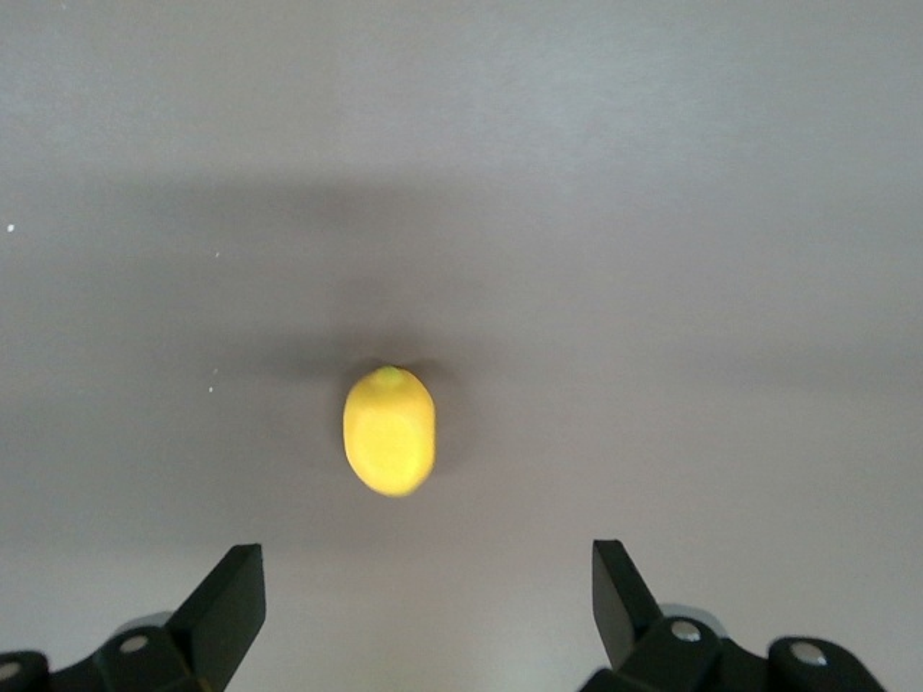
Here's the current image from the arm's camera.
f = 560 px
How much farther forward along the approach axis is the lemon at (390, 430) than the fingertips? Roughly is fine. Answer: Roughly 19 cm.
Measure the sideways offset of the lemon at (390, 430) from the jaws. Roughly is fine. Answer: 3 cm left.
